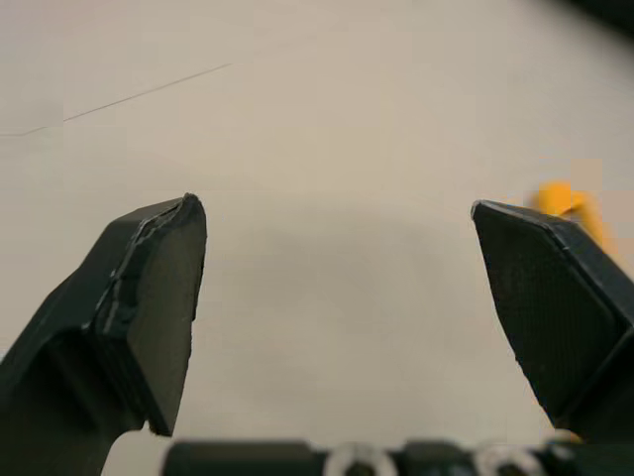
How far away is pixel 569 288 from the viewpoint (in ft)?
0.209

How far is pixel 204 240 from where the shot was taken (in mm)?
97

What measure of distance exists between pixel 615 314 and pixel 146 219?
78mm

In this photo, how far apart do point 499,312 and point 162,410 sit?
0.072 meters

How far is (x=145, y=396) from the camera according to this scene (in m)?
0.062

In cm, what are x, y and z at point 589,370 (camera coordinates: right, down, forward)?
(4.3, 2.1, 6.0)

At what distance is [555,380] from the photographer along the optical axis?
2.67 inches

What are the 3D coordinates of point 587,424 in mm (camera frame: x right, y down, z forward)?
(44, 31, 62)

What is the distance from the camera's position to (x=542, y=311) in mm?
71

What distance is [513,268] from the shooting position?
80mm

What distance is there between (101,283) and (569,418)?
0.263 feet

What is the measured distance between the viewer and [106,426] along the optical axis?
0.061 m

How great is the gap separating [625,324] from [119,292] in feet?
0.244

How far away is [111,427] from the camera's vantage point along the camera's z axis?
0.204 ft

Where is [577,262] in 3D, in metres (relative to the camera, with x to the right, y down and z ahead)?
(0.043, 0.004, 0.063)

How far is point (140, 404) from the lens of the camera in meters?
0.063

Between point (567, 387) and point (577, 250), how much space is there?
0.023m
